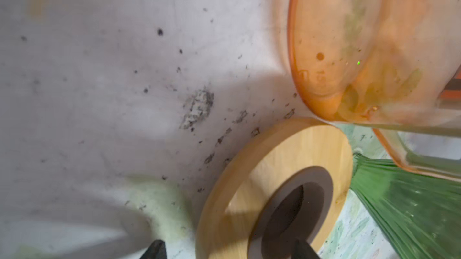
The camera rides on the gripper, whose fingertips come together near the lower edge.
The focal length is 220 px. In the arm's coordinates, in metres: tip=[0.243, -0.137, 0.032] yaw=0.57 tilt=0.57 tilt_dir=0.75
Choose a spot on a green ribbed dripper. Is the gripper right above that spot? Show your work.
Green ribbed dripper: pixel (431, 214)
Spot straight below the gripper: (228, 254)
Offset right in the picture ≈ 0.109 m
Offset up in the picture ≈ -0.004 m
Picture right, in the arm's axes = (cos(yaw), sin(yaw)) = (cos(0.57), sin(0.57)) = (0.842, 0.540)
Picture up, in the arm's axes = (-sin(yaw), cos(yaw)) = (-0.540, 0.842)
Move = offset right × picture right + offset up × picture up = 0.109 × (0.842, 0.540) + (-0.004) × (-0.540, 0.842) = (0.094, 0.055) m
Target = tip + move = (0.243, -0.137) + (0.094, 0.055) = (0.337, -0.082) m
Distance to move = √(0.094² + 0.055²) = 0.109 m
Lined up (within 0.02 m)? 0.109 ≥ 0.02, so no
